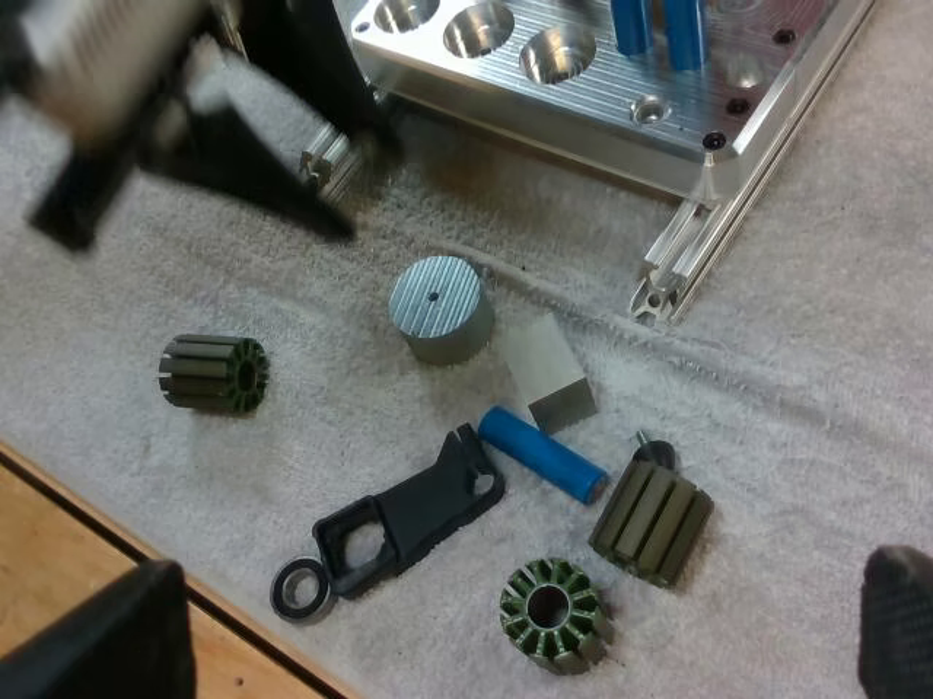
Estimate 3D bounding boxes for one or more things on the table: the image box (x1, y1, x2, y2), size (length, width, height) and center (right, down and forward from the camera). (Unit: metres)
gray rectangular block: [503, 315, 596, 434]; [0.041, 0.029, 0.038]; [0.040, 0.015, 0.421] m
black plastic bracket: [313, 425, 504, 599]; [0.093, 0.042, 0.016]; [-0.026, 0.079, 0.421] m
silver metal cylinder: [389, 256, 494, 366]; [0.050, 0.047, 0.028]; [-0.011, -0.018, 0.462] m
green slotted motor rotor: [159, 335, 268, 414]; [0.043, 0.038, 0.039]; [-0.133, 0.016, 0.478] m

